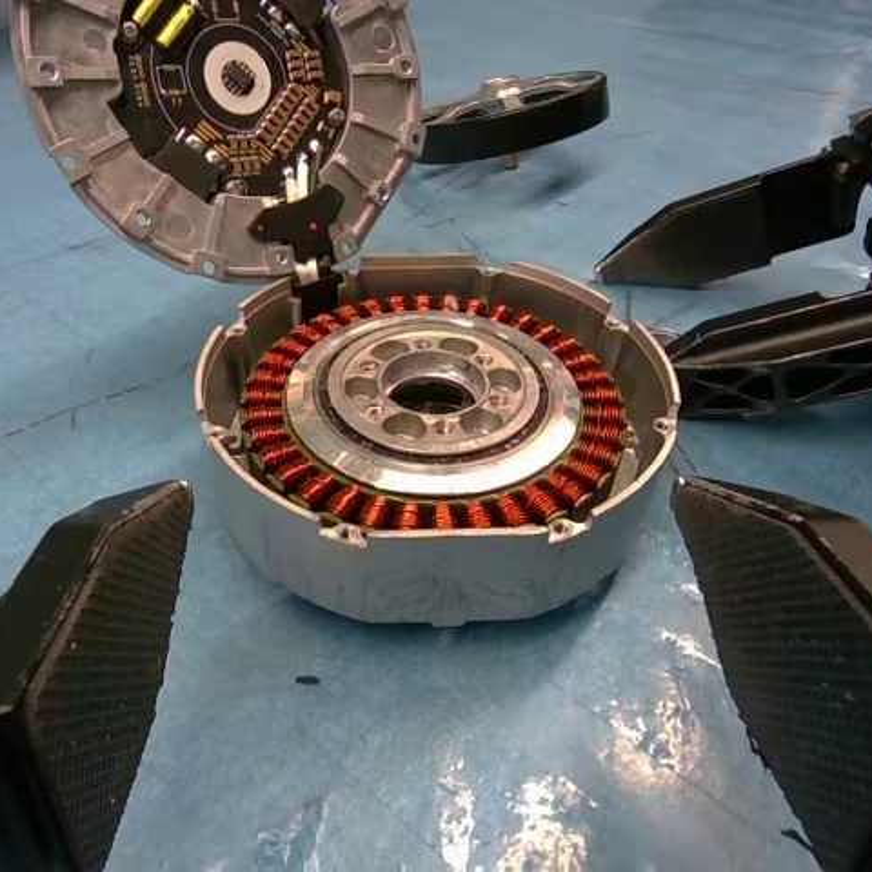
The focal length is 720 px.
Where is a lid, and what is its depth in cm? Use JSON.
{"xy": [238, 135], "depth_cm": 16.5}
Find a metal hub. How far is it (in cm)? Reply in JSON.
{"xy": [364, 407], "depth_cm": 14.2}
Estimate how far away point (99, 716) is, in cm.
7.0
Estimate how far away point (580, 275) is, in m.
0.236
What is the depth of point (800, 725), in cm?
7.5
